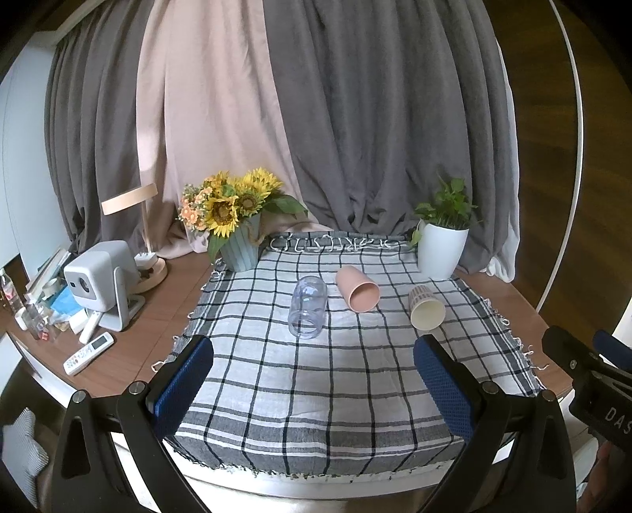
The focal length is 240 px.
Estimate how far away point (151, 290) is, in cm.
59.3
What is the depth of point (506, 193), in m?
0.496
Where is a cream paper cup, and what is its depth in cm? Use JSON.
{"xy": [426, 308], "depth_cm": 43.3}
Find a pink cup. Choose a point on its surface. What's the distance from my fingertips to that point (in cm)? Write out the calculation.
Where the fingertips would meet: at (312, 331), depth ≈ 13.1 cm
Pink cup: at (358, 289), depth ≈ 52.5 cm
Forward = object depth - fingertip depth = 52.5 - 13.1 = 39.4 cm
Right of the fingertips ≈ 9.8 cm
Down from the fingertips ≈ 1.3 cm
Total distance = √(forward² + right² + down²) = √(39.4² + 9.8² + 1.3²) = 40.6 cm
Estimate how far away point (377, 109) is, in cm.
56.2
